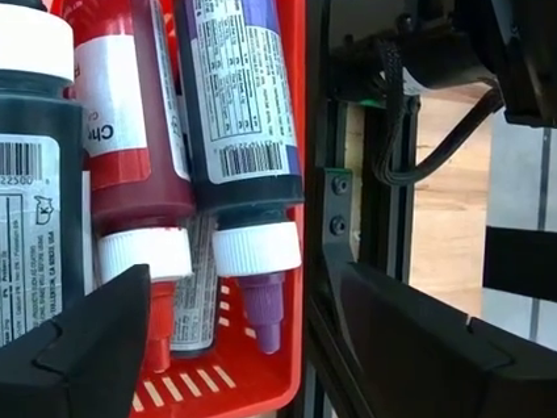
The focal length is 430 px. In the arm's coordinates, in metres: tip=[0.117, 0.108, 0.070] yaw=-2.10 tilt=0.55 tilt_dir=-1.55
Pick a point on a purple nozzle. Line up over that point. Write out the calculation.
Purple nozzle: at (260, 287)
Where the gripper would land: (216, 269)
Gap right in the image ≈ 0.012 m
Gap up in the image ≈ -0.005 m
Image right, in the arm's axes = (cos(yaw), sin(yaw)) = (cos(-2.10), sin(-2.10)) = (-0.505, -0.863)
Image up, in the arm's axes = (-sin(yaw), cos(yaw)) = (0.863, -0.505)
Move = gap right × image right + gap up × image up = 0.012 × (-0.505, -0.863) + (-0.005) × (0.863, -0.505) = (-0.010, -0.008) m
Goal = tip + move = (0.117, 0.108) + (-0.010, -0.008) = (0.107, 0.100) m
Distance to move = √((-0.010)² + (-0.008)²) = 0.013 m
Lined up to begin with (within 0.02 m)? 0.013 < 0.02, so yes
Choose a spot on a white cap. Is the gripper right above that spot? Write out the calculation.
White cap: at (258, 250)
Where the gripper would land: (216, 269)
Gap right in the image ≈ 0.010 m
Gap up in the image ≈ 0.006 m
Image right, in the arm's axes = (cos(yaw), sin(yaw)) = (cos(-2.10), sin(-2.10)) = (-0.505, -0.863)
Image up, in the arm's axes = (-sin(yaw), cos(yaw)) = (0.863, -0.505)
Move = gap right × image right + gap up × image up = 0.010 × (-0.505, -0.863) + 0.006 × (0.863, -0.505) = (0.000, -0.012) m
Goal = tip + move = (0.117, 0.108) + (0.000, -0.012) = (0.117, 0.096) m
Distance to move = √(0.000² + (-0.012)²) = 0.012 m
Lined up (within 0.02 m)? 0.012 < 0.02, so yes
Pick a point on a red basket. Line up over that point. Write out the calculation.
Red basket: at (220, 388)
Where the gripper would land: (216, 269)
Gap right in the image ≈ 0.009 m
Gap up in the image ≈ -0.048 m
Image right, in the arm's axes = (cos(yaw), sin(yaw)) = (cos(-2.10), sin(-2.10)) = (-0.505, -0.863)
Image up, in the arm's axes = (-sin(yaw), cos(yaw)) = (0.863, -0.505)
Move = gap right × image right + gap up × image up = 0.009 × (-0.505, -0.863) + (-0.048) × (0.863, -0.505) = (-0.046, 0.016) m
Goal = tip + move = (0.117, 0.108) + (-0.046, 0.016) = (0.071, 0.124) m
Distance to move = √((-0.046)² + 0.016²) = 0.049 m
Lined up to begin with (within 0.02 m)? 0.049 ≥ 0.02, so no
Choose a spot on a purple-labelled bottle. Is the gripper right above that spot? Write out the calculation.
Purple-labelled bottle: at (234, 74)
Where the gripper would land: (216, 269)
Gap right in the image ≈ 0.005 m
Gap up in the image ≈ 0.059 m
Image right, in the arm's axes = (cos(yaw), sin(yaw)) = (cos(-2.10), sin(-2.10)) = (-0.505, -0.863)
Image up, in the arm's axes = (-sin(yaw), cos(yaw)) = (0.863, -0.505)
Move = gap right × image right + gap up × image up = 0.005 × (-0.505, -0.863) + 0.059 × (0.863, -0.505) = (0.048, -0.034) m
Goal = tip + move = (0.117, 0.108) + (0.048, -0.034) = (0.165, 0.074) m
Distance to move = √(0.048² + (-0.034)²) = 0.059 m
Lined up (within 0.02 m)? 0.059 ≥ 0.02, so no
